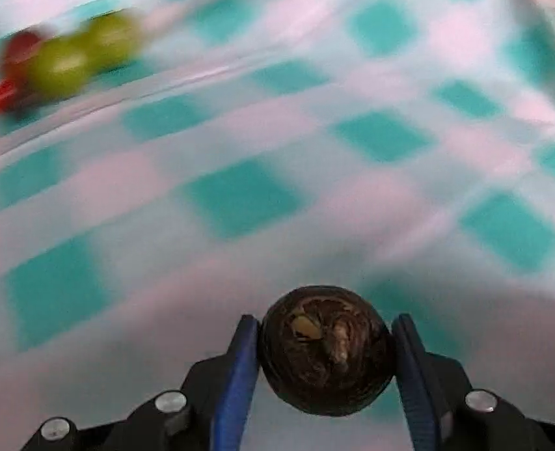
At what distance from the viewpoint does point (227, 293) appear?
17.9cm

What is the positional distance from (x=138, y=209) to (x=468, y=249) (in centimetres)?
18.3

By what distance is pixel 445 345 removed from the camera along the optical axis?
0.520 ft

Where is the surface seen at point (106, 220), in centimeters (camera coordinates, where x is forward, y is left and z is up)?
(21.2, 9.7, 0.3)

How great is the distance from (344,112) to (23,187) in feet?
0.787

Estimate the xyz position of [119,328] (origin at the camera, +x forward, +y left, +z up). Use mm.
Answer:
(165, 72, -45)

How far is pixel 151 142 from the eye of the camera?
0.265 m

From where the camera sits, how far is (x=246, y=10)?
359 mm

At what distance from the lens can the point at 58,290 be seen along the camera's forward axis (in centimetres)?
17.9

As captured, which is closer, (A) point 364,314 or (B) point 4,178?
(A) point 364,314

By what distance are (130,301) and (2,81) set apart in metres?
0.301

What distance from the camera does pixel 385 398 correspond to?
14.3cm

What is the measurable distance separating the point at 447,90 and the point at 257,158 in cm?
20.0

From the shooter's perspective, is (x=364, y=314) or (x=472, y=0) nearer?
(x=364, y=314)

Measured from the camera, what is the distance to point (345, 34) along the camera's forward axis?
0.352 metres

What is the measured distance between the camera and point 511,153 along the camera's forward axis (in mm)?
262

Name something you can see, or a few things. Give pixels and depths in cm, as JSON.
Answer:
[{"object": "teal-and-white checked cloth", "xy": [265, 164], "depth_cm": 24.6}, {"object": "dark round fruit", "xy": [327, 350], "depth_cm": 10.4}]

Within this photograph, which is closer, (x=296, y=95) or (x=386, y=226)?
(x=386, y=226)
